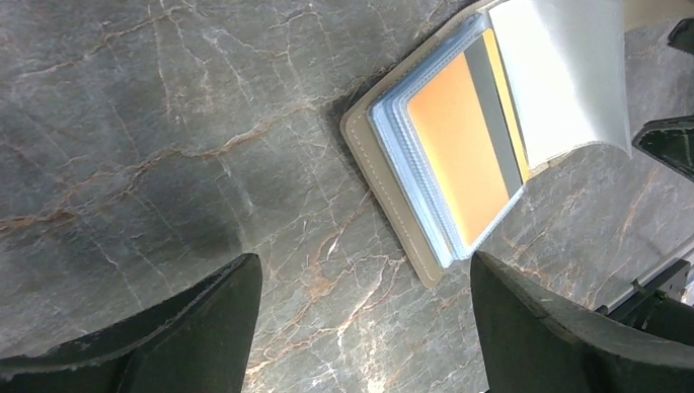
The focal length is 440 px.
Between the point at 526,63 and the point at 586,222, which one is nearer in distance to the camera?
the point at 526,63

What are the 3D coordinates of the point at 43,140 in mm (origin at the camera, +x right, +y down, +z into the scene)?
(-78, -14, 117)

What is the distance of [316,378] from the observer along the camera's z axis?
0.643 feet

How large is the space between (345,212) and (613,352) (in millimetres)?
123

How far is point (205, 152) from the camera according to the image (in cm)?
14.1

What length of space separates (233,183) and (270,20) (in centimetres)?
5.4

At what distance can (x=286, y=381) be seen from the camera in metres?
0.186

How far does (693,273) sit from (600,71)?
47.5cm

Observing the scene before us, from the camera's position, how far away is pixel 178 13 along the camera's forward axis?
0.126 meters

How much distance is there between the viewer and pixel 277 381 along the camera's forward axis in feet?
0.600

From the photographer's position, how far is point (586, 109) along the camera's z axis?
204mm

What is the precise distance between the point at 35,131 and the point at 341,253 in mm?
111

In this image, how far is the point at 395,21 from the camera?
0.551 feet

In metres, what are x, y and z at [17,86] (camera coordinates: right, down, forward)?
(-0.080, -0.027, 0.111)

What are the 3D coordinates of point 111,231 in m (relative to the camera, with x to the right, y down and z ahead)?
(-0.069, 0.010, 0.132)

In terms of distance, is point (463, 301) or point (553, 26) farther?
point (463, 301)

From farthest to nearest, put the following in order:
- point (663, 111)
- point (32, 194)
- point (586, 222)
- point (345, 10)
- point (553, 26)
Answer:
point (663, 111), point (586, 222), point (553, 26), point (345, 10), point (32, 194)

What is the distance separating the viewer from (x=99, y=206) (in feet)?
0.421

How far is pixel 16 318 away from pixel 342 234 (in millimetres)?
108

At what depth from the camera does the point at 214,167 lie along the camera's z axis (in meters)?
0.144

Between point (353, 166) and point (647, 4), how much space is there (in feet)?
0.493

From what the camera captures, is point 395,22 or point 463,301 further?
point 463,301

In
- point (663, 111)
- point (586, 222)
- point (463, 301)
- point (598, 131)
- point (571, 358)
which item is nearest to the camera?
point (571, 358)
